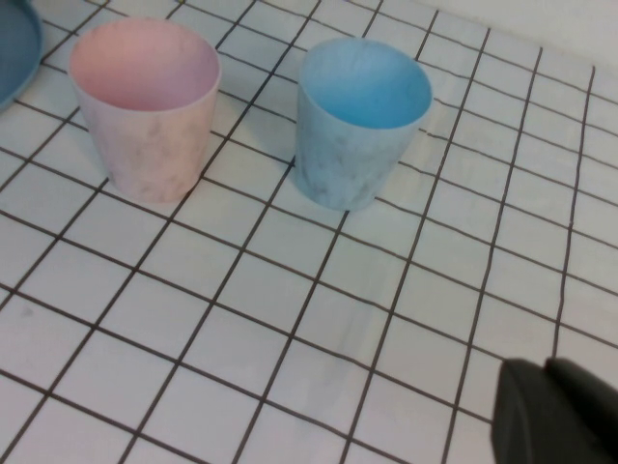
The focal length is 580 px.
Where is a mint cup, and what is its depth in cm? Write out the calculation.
Position in the image: (365, 97)
Edge pixels: (360, 208), (367, 40)
Apparent size = √((367 - 360)² + (208 - 40)²) = 168 px
Physical size ≈ 10.4 cm
Depth = focal length · physical size / apparent size = 580 · 10.4 / 168 = 35.9 cm
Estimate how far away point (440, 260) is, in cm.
38.1
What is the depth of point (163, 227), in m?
0.359
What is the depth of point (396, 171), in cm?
41.9
